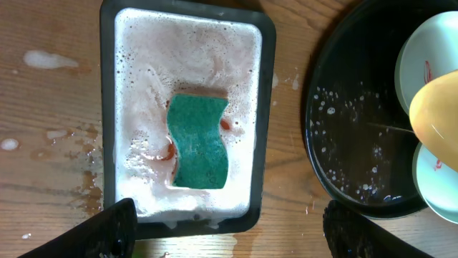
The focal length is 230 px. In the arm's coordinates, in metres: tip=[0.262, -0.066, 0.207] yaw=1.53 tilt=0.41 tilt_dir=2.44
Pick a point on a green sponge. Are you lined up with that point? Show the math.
Green sponge: at (199, 144)
Going straight down, the gripper lands at: (189, 136)
Gap right in the picture ≈ 0.010 m
Gap up in the picture ≈ -0.010 m
Picture right, in the arm's axes = (cos(yaw), sin(yaw)) = (cos(1.53), sin(1.53)) = (0.041, 0.999)
Picture up, in the arm's axes = (-sin(yaw), cos(yaw)) = (-0.999, 0.041)
Move = gap right × picture right + gap up × picture up = 0.010 × (0.041, 0.999) + (-0.010) × (-0.999, 0.041) = (0.010, 0.010) m
Target = tip + move = (0.262, -0.066) + (0.010, 0.010) = (0.272, -0.056) m
Length of the move = √(0.010² + 0.010²) = 0.014 m
Lined up (within 0.02 m)? 0.014 < 0.02, so yes
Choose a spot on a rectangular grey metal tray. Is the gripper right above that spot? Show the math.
Rectangular grey metal tray: at (108, 107)
Going straight down, the gripper lands at: (189, 136)
Gap right in the picture ≈ -0.088 m
Gap up in the picture ≈ 0.033 m
Picture right, in the arm's axes = (cos(yaw), sin(yaw)) = (cos(1.53), sin(1.53)) = (0.041, 0.999)
Picture up, in the arm's axes = (-sin(yaw), cos(yaw)) = (-0.999, 0.041)
Move = gap right × picture right + gap up × picture up = -0.088 × (0.041, 0.999) + 0.033 × (-0.999, 0.041) = (-0.037, -0.087) m
Target = tip + move = (0.262, -0.066) + (-0.037, -0.087) = (0.225, -0.153) m
Length of the move = √((-0.037)² + (-0.087)²) = 0.095 m
Lined up (within 0.02 m)? 0.095 ≥ 0.02, so no
